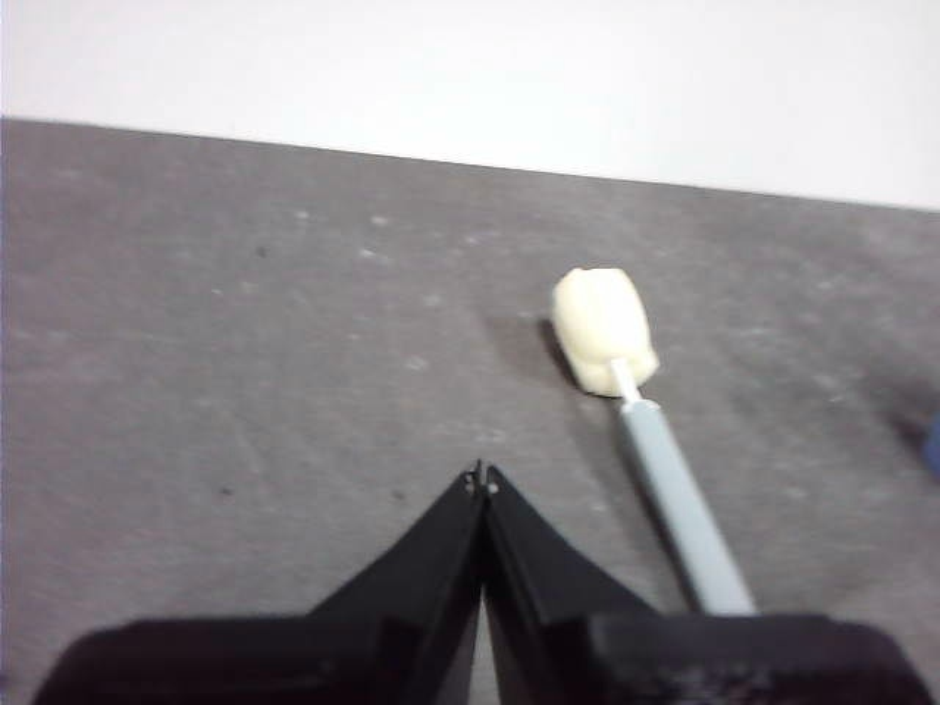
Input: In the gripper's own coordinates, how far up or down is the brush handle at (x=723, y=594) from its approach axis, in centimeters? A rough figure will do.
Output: down 11
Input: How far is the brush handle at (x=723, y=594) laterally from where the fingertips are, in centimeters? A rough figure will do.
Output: right 10
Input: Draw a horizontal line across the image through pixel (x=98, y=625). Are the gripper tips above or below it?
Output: above
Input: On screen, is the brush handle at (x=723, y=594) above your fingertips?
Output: no
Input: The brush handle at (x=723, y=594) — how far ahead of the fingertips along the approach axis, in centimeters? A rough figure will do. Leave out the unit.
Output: 10
